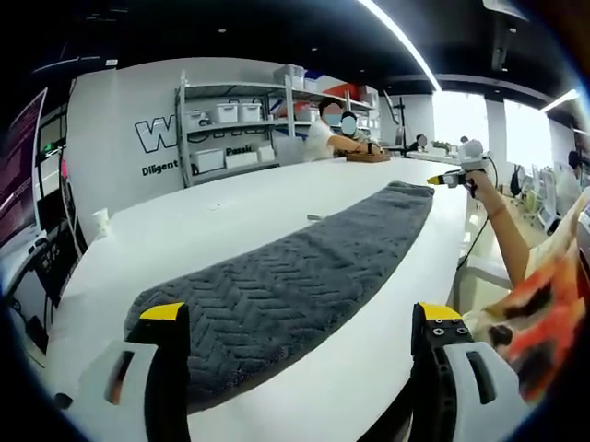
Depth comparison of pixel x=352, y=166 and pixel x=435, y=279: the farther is pixel x=352, y=166.
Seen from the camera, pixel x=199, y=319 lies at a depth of 15.4cm.
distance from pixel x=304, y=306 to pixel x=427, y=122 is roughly 681.3cm
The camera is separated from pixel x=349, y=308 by 16.6cm.
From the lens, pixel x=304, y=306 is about 17.1cm away.
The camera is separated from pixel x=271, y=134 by 310.0cm.
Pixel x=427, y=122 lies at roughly 461.3cm from the camera.
